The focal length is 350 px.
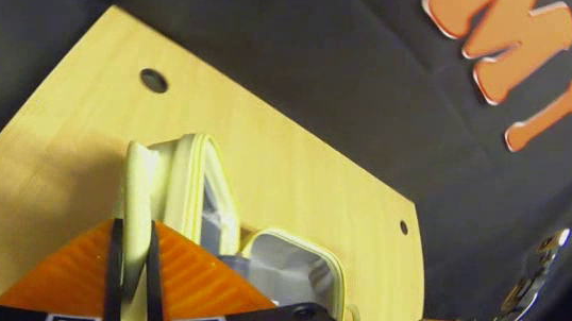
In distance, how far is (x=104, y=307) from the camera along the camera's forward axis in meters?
0.081

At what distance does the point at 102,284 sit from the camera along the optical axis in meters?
0.092

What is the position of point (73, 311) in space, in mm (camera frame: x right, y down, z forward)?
(-52, 54, 76)

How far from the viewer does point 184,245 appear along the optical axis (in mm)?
133

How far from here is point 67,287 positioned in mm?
86

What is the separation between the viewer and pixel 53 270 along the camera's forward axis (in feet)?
0.303

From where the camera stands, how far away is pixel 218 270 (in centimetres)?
11.8

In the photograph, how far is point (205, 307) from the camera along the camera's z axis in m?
0.095

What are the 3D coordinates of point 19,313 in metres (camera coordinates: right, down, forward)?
(-0.058, 0.051, 0.061)

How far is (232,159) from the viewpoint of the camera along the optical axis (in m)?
0.558

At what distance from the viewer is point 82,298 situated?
83 mm
